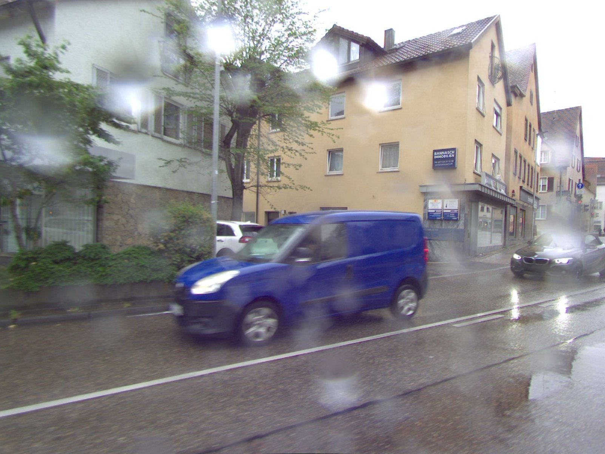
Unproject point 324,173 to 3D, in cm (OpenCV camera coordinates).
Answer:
(124, -275, 2002)

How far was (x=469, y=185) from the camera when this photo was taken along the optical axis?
598 inches

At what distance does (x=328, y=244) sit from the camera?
21.1 feet

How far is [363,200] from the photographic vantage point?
60.7ft

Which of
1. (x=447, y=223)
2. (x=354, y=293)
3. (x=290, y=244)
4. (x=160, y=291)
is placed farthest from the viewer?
(x=447, y=223)

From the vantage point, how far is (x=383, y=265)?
19.6 ft

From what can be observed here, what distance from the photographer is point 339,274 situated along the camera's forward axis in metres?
5.48

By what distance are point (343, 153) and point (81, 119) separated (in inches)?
555

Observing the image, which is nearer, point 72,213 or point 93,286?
point 93,286

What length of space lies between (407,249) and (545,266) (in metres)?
7.24

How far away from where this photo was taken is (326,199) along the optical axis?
65.3ft

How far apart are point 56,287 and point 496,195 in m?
18.3

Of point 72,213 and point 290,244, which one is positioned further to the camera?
point 72,213

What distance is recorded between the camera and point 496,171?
21.2 m

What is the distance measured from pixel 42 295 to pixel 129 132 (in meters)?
6.72

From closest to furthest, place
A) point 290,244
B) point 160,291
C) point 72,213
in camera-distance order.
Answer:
point 290,244 → point 160,291 → point 72,213

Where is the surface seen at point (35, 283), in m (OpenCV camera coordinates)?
(-4.57, 0.94, 6.50)

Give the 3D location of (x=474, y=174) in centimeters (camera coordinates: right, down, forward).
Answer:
(809, -236, 1728)

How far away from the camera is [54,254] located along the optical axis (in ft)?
22.2

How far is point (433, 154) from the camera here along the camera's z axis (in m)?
16.2

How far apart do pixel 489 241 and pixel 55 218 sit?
19214mm

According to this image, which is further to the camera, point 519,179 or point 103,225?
point 519,179

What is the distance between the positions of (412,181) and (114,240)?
1230cm
